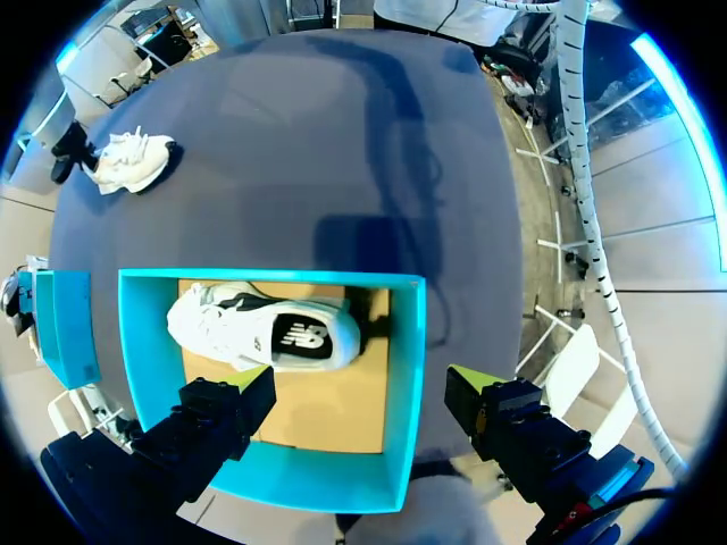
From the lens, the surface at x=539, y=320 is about 1159 mm away.
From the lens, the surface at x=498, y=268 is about 352 mm away.
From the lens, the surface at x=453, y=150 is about 356 mm away.
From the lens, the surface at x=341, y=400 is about 331 mm away.
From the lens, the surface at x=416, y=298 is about 207 mm away.
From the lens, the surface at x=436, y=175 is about 353 mm away.
